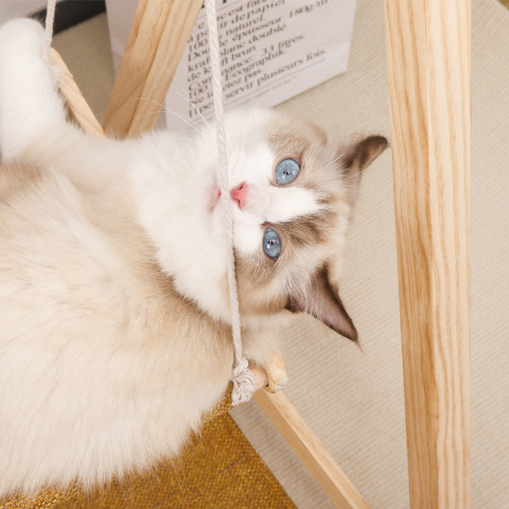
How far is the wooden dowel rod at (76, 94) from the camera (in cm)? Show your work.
Opposite edges: (50, 48), (100, 137)
Real span: about 6.0 cm
Span in the image = sqrt((100 - 50)^2 + (137 - 48)^2) = 102 px
Focal length: about 920 px
Depth = focal length * real span / span in the image = 920 * 6.0 / 102 = 54.1 cm
